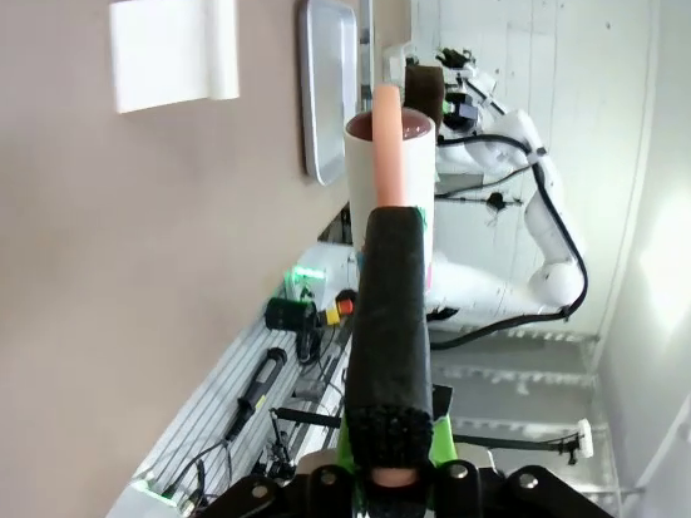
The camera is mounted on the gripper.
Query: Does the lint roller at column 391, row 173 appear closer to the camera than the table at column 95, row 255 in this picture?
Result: Yep.
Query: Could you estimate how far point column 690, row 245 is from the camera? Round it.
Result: 95 inches.
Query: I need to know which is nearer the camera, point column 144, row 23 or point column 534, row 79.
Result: Point column 144, row 23.
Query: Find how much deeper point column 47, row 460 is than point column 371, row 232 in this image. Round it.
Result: 5 inches.
